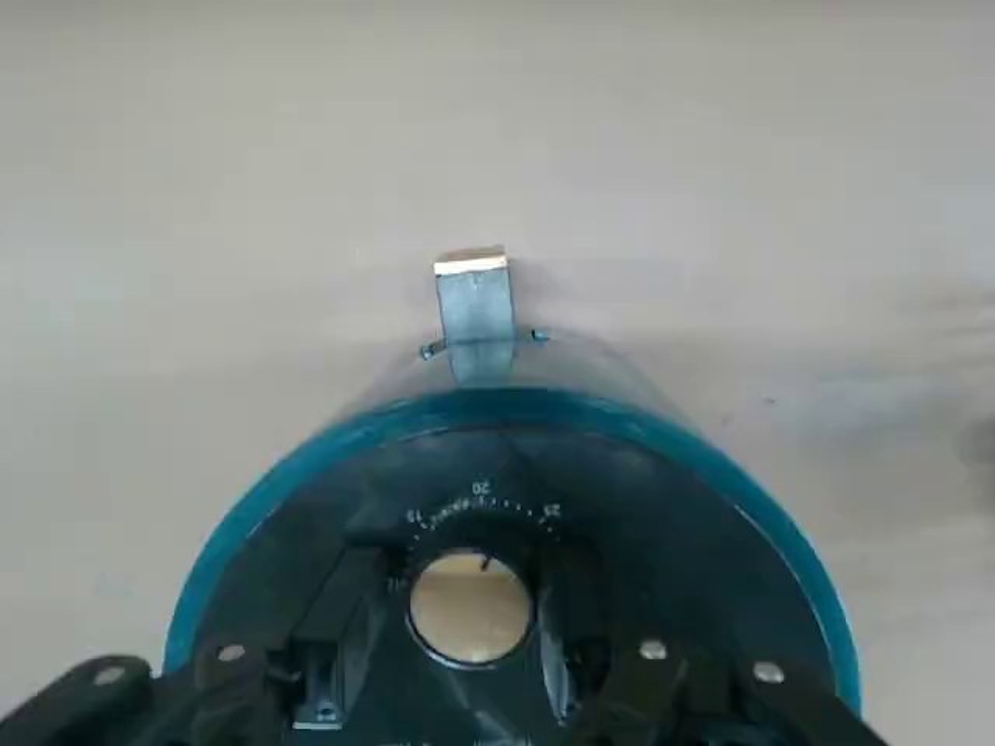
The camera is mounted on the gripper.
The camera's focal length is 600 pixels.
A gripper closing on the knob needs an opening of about 2.9 cm.
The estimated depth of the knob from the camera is 14.8 cm.
